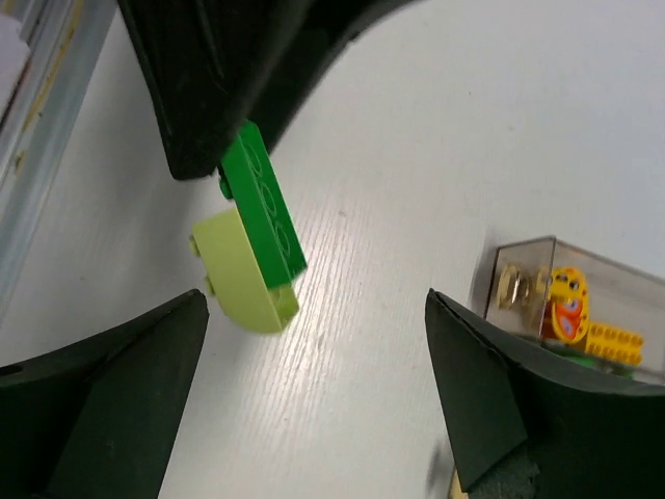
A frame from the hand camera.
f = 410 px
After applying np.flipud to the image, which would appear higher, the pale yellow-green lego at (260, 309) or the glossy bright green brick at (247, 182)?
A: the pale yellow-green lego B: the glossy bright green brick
A
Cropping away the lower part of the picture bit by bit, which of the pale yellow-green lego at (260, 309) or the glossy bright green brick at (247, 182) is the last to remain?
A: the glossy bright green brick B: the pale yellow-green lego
A
